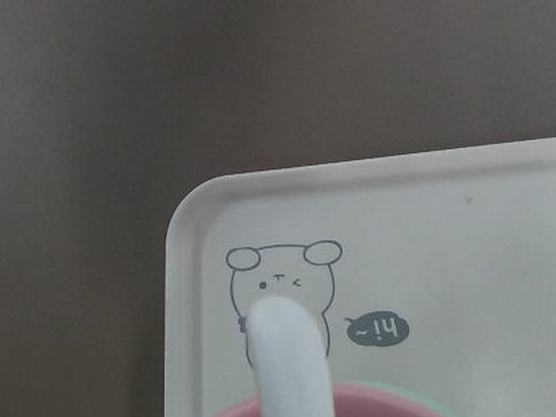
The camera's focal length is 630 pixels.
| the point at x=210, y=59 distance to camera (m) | 0.355 |
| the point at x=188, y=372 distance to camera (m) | 0.317 |
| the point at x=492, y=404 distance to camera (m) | 0.278 |
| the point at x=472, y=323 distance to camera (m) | 0.287 |
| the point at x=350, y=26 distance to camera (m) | 0.336 |
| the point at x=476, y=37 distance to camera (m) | 0.316 |
